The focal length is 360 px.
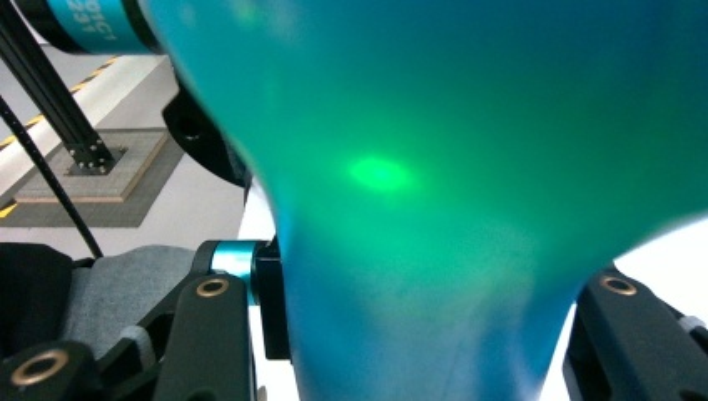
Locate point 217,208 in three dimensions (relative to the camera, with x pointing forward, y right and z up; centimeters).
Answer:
(121.7, -45.5, -2.8)

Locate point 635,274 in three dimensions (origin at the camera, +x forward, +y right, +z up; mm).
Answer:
(241, 189, -50)

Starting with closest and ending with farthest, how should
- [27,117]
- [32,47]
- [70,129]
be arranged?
[32,47] < [70,129] < [27,117]

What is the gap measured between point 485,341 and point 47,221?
1.57 meters

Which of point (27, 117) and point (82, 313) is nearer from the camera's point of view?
point (82, 313)

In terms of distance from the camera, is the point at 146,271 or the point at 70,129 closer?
the point at 146,271

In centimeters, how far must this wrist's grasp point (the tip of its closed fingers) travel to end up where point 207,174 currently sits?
135.7

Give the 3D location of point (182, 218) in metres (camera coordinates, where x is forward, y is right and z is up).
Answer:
(1.189, -0.561, -0.060)

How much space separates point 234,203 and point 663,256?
1161 mm

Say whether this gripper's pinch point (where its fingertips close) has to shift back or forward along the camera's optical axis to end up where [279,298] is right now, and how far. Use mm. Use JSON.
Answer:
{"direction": "back", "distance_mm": 29}

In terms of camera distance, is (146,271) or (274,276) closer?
(274,276)

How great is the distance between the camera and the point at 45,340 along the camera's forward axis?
25.6 centimetres

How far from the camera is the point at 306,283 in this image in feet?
0.20

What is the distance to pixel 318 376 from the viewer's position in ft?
0.23

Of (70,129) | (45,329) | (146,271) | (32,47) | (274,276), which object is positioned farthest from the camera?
(70,129)

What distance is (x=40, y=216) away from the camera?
1.24 metres

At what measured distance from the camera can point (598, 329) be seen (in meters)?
0.06

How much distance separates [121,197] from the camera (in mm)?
1254

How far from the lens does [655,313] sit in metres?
0.06

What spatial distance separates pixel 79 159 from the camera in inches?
51.51

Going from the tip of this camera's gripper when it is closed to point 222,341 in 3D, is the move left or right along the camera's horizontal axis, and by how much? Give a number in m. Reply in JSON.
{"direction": "left", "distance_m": 0.029}

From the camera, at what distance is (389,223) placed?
0.165ft

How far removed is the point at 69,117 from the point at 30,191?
1.147 ft

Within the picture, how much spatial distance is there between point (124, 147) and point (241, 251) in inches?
65.17

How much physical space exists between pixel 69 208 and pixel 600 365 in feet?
1.78

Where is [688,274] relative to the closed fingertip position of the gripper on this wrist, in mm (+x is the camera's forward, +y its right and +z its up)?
(126, 213, -43)

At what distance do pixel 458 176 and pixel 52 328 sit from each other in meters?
0.34
